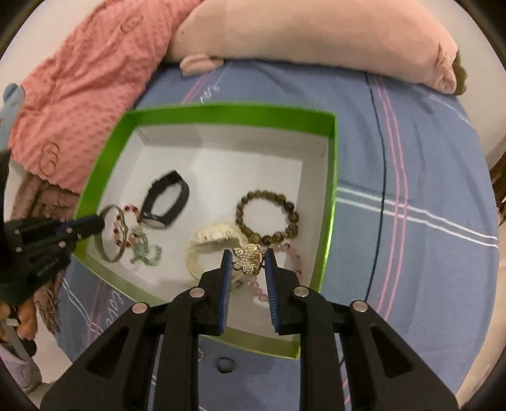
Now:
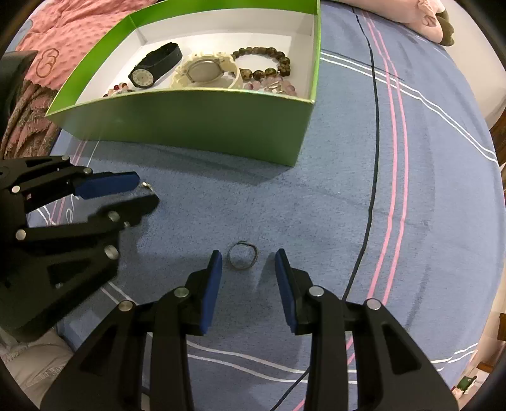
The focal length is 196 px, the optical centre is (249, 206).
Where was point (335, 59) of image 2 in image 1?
[347, 195]
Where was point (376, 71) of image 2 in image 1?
[386, 200]
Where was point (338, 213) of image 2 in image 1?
hidden
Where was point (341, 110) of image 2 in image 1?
[339, 273]
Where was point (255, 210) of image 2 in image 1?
[261, 358]
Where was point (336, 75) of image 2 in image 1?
[343, 223]
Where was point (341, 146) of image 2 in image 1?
hidden
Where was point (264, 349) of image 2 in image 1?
out of view
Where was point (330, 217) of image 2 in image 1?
hidden
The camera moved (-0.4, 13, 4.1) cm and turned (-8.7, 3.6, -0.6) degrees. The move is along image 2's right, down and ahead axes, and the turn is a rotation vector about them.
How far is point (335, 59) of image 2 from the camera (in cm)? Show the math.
In image 1: (347, 195)
Lens distortion: too large to triangulate
Estimated depth ≈ 16.4 cm
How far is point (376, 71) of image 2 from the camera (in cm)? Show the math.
In image 1: (386, 200)
Lens distortion: too large to triangulate
Estimated depth ≈ 15.7 cm
